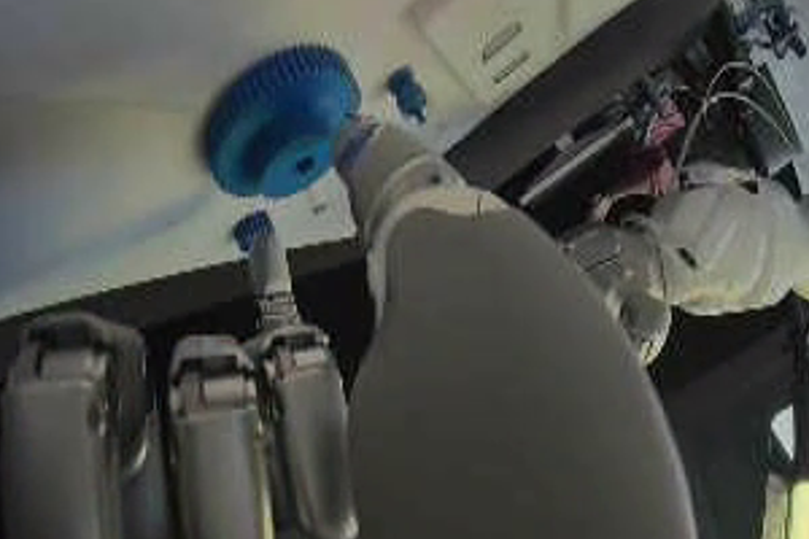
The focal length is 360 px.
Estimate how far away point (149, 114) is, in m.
0.089
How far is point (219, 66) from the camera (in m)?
0.089
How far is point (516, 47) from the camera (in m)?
0.167
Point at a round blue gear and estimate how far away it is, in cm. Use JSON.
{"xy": [273, 133], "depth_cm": 11.1}
